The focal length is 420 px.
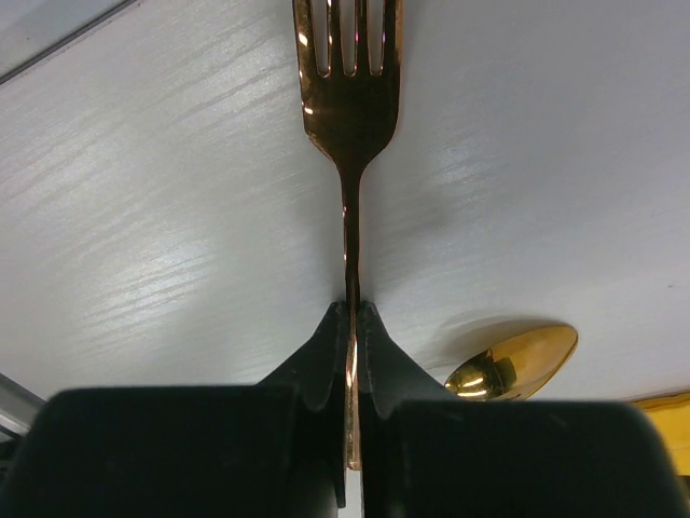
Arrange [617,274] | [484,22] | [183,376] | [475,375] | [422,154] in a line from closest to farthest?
[484,22]
[422,154]
[617,274]
[475,375]
[183,376]

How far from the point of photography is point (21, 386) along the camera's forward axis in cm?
19.4

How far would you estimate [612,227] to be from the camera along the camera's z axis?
4.72 inches

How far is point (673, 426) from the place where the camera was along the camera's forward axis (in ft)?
0.60

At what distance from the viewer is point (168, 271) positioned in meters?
0.14

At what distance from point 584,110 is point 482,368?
0.308ft

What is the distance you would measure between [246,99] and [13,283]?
0.12 meters

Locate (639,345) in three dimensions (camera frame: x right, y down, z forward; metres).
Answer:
(0.105, 0.031, 0.151)

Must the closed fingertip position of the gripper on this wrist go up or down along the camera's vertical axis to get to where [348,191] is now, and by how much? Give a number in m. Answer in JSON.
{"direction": "up", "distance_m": 0.037}

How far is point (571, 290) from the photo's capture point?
0.14m

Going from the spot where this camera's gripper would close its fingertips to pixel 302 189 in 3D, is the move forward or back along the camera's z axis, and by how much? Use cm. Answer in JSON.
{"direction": "back", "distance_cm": 3.2}

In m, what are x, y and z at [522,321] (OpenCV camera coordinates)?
(0.060, 0.021, 0.146)

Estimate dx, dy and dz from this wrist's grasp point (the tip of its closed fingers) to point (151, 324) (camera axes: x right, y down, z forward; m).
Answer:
(-0.076, 0.005, 0.009)

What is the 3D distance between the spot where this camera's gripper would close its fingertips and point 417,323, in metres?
0.02

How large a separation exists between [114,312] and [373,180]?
4.32 inches

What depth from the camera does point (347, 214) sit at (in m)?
0.12

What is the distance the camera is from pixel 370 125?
0.10m

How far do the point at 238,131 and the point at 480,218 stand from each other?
0.07m

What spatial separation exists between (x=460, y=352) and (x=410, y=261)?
0.05m

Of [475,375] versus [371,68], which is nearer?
[371,68]

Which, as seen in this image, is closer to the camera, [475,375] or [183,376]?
[475,375]

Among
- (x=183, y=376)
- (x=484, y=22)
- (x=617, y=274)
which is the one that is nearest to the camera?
(x=484, y=22)

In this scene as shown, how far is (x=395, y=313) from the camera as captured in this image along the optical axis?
0.482 feet

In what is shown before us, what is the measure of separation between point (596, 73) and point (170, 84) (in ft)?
0.33

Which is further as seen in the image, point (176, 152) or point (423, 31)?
point (176, 152)

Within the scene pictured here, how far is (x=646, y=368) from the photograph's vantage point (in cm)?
15.9

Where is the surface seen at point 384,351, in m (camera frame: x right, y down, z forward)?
(0.008, 0.021, 0.098)
